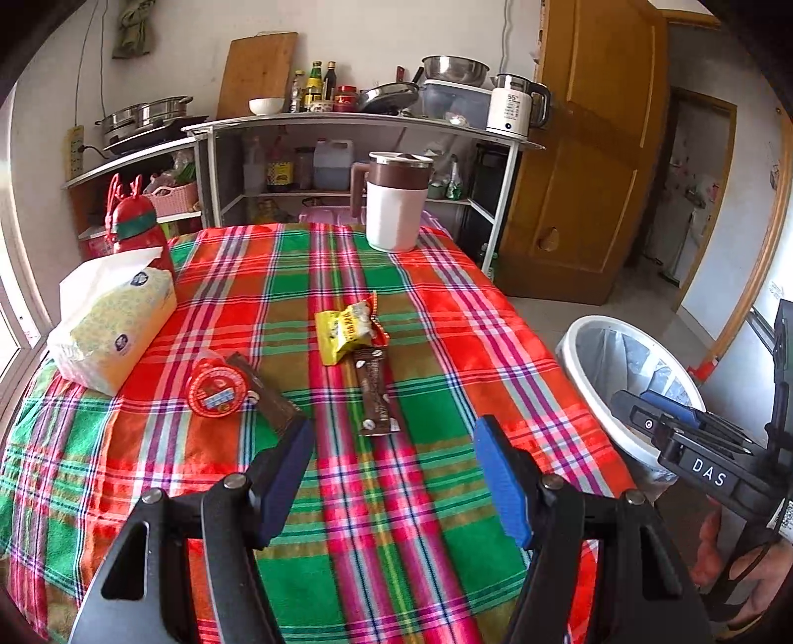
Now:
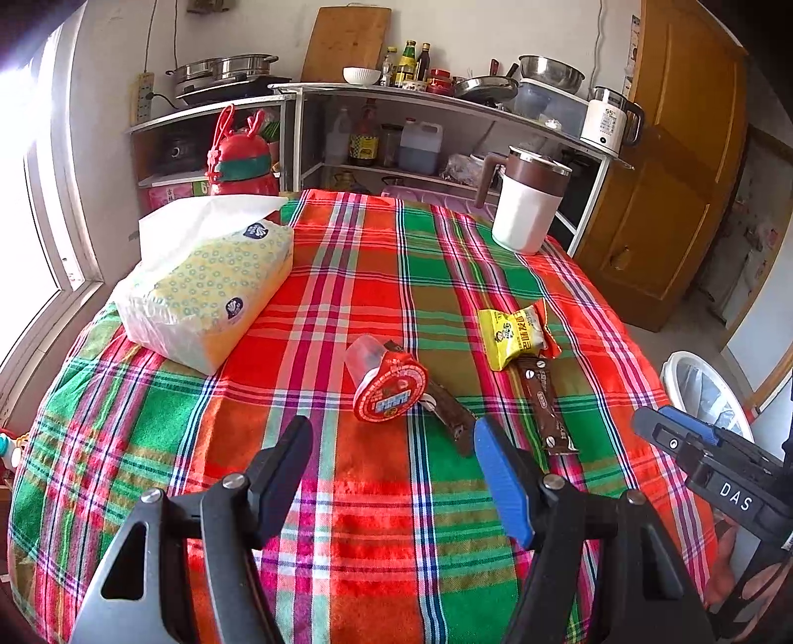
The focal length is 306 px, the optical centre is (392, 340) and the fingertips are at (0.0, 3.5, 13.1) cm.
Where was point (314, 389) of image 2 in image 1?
[178, 397]
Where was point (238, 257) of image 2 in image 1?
[125, 303]
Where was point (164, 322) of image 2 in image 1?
[77, 359]
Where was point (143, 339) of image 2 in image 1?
[71, 375]
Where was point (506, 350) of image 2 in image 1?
[338, 345]
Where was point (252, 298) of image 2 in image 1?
[136, 333]
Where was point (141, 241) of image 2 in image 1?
[60, 299]
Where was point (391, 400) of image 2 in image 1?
[217, 397]
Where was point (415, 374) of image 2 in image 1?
[228, 374]
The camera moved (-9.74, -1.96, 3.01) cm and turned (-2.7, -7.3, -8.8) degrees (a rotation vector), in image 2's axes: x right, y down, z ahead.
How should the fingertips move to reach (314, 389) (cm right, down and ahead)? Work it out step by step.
Match in image 1: (178, 397)
Lens distortion: too large to triangulate
Estimated depth ≈ 18.5 cm
Right of the camera = (x − centre x) × depth / focal length = (314 − 392) × 18.5 / 306 = -4.7 cm
Down from the camera = (y − centre y) × depth / focal length = (389 − 340) × 18.5 / 306 = 3.0 cm
Offset = (right, down, depth) − fingertips = (-4.7, 3.0, 18.5) − (0.0, 3.5, 13.1) = (-4.7, -0.5, 5.4) cm
Would closing now pinch that exact spot? no
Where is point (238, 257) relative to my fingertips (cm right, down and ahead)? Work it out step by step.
Match in image 1: (125, 303)
Lens distortion: too large to triangulate
Estimated depth ≈ 19.2 cm
Right of the camera ≈ -10.9 cm
Down from the camera ≈ -5.9 cm
Offset = (right, down, depth) − fingertips = (-10.9, -5.9, 19.2) − (0.0, 3.5, 13.1) = (-10.9, -9.4, 6.1) cm
Would closing now pinch that exact spot? no
